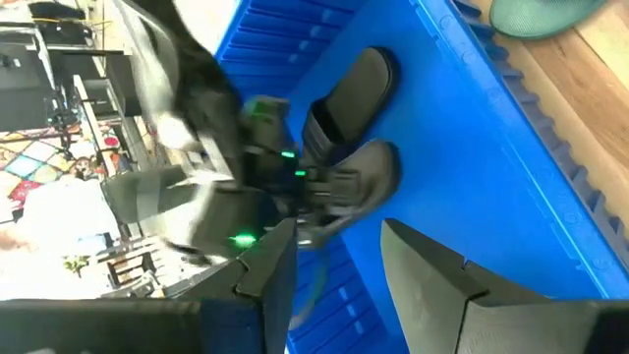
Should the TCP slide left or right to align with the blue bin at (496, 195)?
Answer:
Right
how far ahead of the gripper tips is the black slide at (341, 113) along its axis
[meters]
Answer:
Around 0.441 m
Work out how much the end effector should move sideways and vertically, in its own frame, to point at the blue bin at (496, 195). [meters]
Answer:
0.227 m right, 0.107 m down
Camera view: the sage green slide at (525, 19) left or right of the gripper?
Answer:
Right
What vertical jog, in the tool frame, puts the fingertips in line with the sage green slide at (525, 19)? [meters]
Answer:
0.102 m up
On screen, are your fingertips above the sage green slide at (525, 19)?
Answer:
No
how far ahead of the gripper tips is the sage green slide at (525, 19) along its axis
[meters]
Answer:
Around 0.278 m
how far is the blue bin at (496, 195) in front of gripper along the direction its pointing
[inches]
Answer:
Around 11.5 in
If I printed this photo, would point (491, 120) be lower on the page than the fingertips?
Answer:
No
